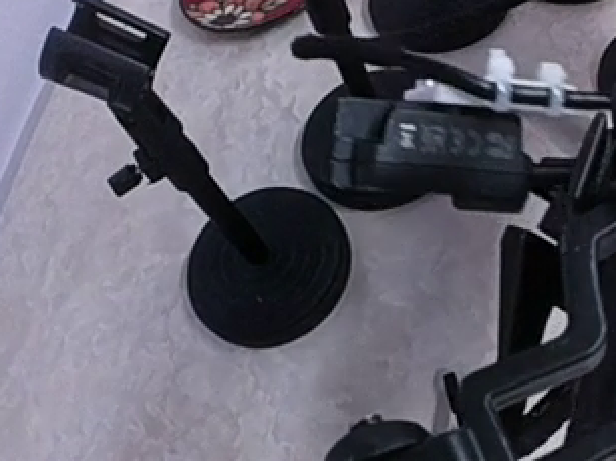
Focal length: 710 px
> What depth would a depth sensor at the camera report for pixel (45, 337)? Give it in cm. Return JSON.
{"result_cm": 51.1}
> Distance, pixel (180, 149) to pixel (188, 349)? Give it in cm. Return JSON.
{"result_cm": 16.5}
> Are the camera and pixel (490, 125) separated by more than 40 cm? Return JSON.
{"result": false}
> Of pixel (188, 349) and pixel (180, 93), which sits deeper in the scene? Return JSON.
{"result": "pixel (180, 93)"}
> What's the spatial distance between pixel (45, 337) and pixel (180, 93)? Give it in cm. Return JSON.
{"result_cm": 22.5}
